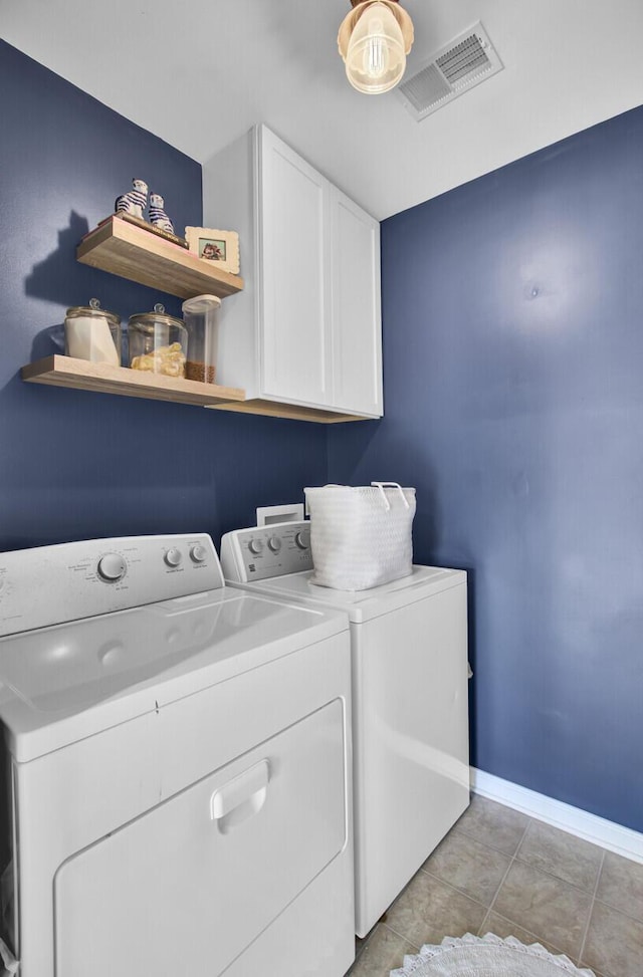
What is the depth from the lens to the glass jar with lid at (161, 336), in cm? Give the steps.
Opposite edges: (157, 304), (157, 374)
Physical size across the line of sight ≈ 21.4 cm
Apparent size = 374 - 304 = 70 px
Focal length ≈ 490 px
Depth = focal length × physical size / apparent size = 490 × 21.4 / 70 = 149.8 cm
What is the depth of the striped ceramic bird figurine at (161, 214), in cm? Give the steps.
Opposite edges: (152, 192), (167, 233)
Physical size across the line of sight ≈ 13.6 cm
Apparent size = √((167 - 152)² + (233 - 192)²) = 44 px
Depth = focal length × physical size / apparent size = 490 × 13.6 / 44 = 151.5 cm
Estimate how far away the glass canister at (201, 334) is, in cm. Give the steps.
Opposite edges: (202, 295), (195, 381)
Physical size across the line of sight ≈ 29.8 cm
Apparent size = √((202 - 195)² + (381 - 295)²) = 86 px
Depth = focal length × physical size / apparent size = 490 × 29.8 / 86 = 169.8 cm
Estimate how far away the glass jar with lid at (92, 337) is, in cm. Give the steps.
Opposite edges: (93, 298), (93, 363)
Physical size across the line of sight ≈ 17.7 cm
Apparent size = 363 - 298 = 65 px
Depth = focal length × physical size / apparent size = 490 × 17.7 / 65 = 133.4 cm
